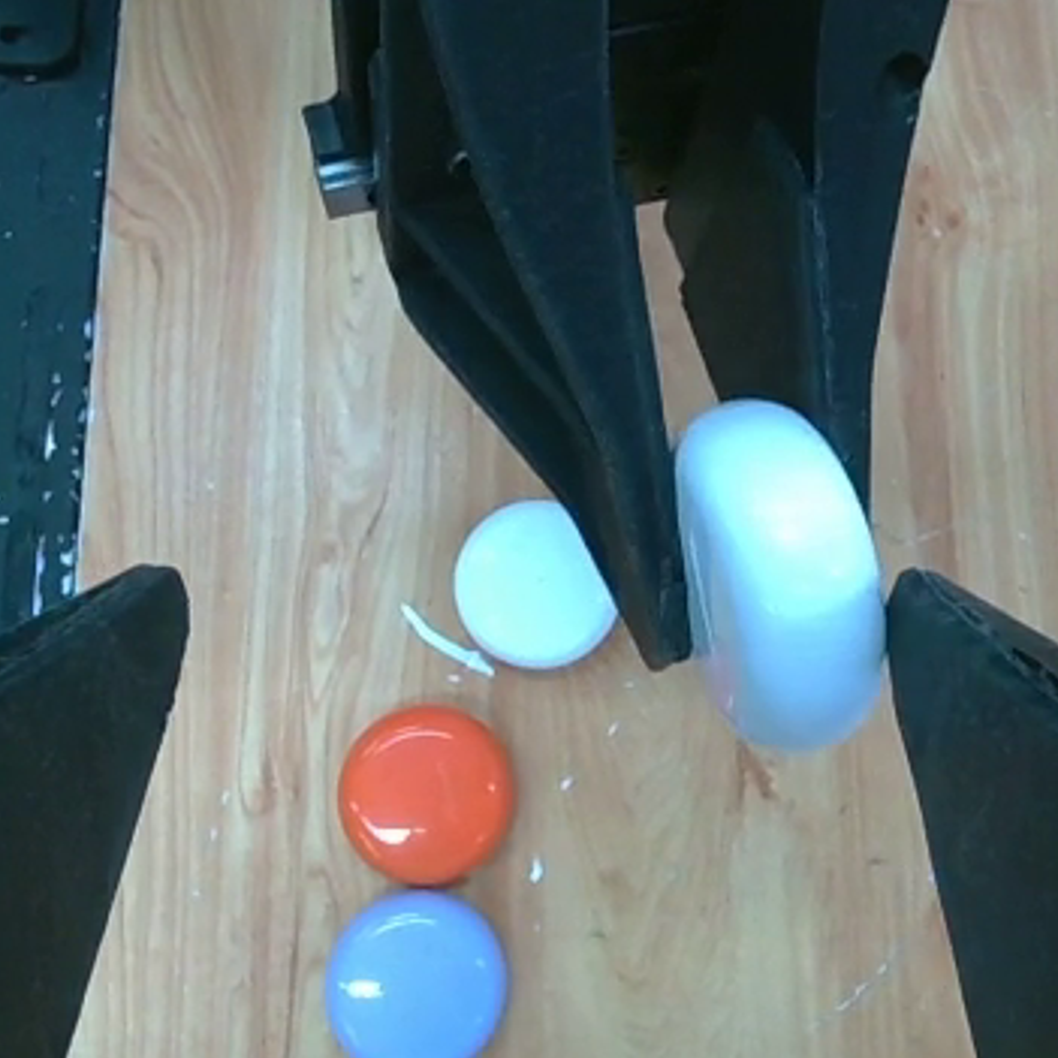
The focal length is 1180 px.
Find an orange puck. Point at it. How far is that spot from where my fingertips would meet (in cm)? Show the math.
Where the fingertips would meet: pixel (531, 602), depth: about 14.9 cm
Orange puck: pixel (426, 794), depth: about 32.5 cm
Forward = object depth - fingertip depth = 32.5 - 14.9 = 17.6 cm
Right of the fingertips: about -3.7 cm
Down from the fingertips: about 7.7 cm
Distance = sqrt(forward^2 + right^2 + down^2) = sqrt(17.6^2 + (-3.7)^2 + 7.7^2) = 19.6 cm
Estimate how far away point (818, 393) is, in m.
0.16
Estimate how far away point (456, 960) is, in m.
0.32
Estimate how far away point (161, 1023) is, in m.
0.33
